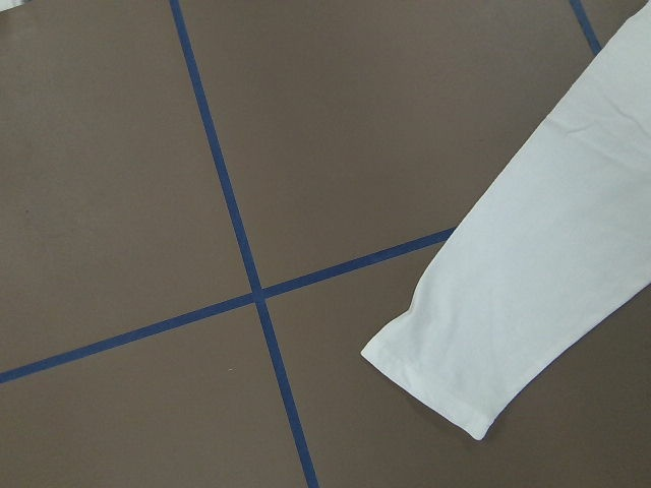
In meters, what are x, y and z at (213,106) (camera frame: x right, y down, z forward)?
(-0.118, -0.147, 0.496)

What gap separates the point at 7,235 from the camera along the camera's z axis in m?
0.49

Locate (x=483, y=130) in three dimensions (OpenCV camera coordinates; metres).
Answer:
(0.157, -0.116, 0.472)

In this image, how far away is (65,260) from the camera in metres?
0.48

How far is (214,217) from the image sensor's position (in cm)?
47.7

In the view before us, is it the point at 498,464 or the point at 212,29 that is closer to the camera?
the point at 498,464

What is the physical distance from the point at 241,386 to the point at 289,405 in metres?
0.05

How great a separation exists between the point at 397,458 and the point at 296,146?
1.029 ft

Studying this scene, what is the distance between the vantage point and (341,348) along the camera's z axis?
1.474ft

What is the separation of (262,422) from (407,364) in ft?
0.48

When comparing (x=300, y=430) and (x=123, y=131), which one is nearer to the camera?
(x=300, y=430)

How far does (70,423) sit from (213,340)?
15.9cm

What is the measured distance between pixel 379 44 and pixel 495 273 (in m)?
0.26

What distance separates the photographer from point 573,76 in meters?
0.47

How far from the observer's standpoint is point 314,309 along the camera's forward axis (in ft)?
1.50

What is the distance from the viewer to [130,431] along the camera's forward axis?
451mm

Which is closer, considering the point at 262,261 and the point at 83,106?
the point at 262,261

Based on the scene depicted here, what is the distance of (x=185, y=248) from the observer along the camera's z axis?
0.47 m

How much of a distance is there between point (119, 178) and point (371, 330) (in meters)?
0.30

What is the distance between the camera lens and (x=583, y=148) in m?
0.46

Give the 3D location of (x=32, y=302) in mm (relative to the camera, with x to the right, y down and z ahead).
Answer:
(-297, 56, 477)
